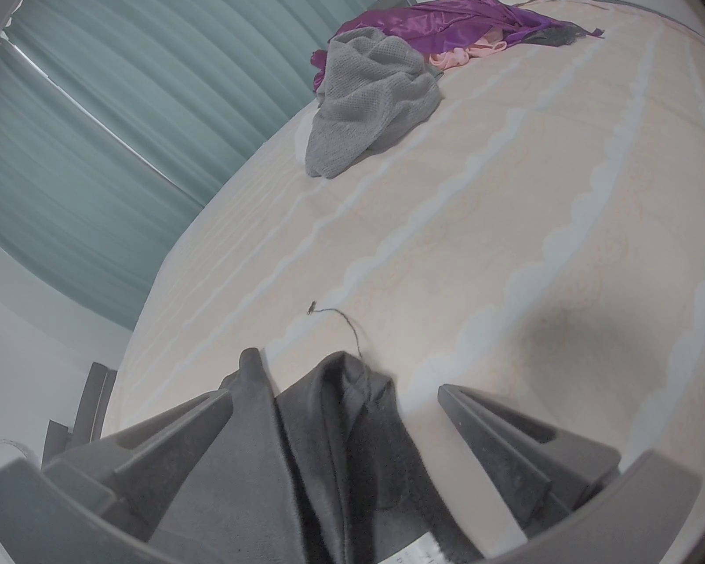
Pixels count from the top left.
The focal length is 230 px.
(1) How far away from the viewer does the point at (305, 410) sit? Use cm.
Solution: Approx. 10.5 cm.
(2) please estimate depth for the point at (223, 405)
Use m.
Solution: Approx. 0.077 m.
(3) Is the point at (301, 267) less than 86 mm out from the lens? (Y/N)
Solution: N.
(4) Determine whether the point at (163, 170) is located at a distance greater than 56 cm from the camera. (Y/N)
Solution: Y.
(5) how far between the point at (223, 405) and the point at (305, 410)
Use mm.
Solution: Approx. 42 mm.
